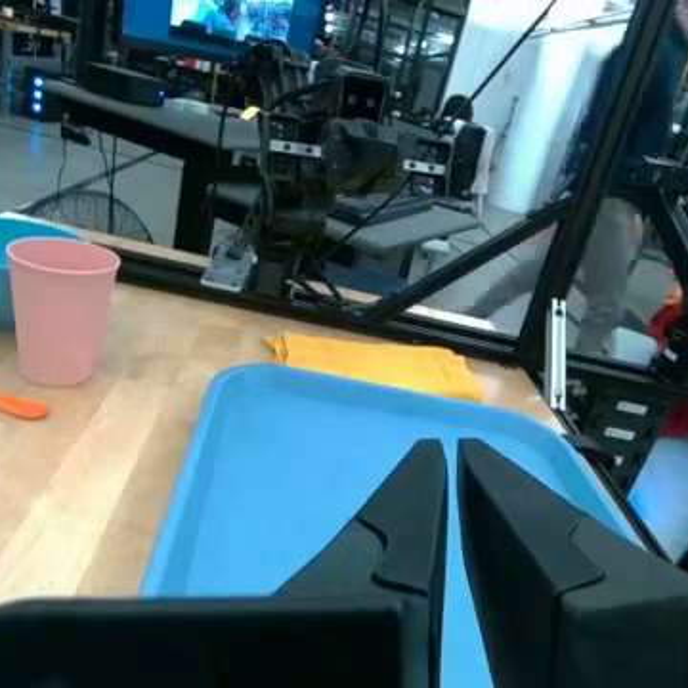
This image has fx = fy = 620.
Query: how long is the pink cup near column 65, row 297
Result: 12.3 cm or so.
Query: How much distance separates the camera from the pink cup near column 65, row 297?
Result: The pink cup near column 65, row 297 sits about 47.6 cm away.
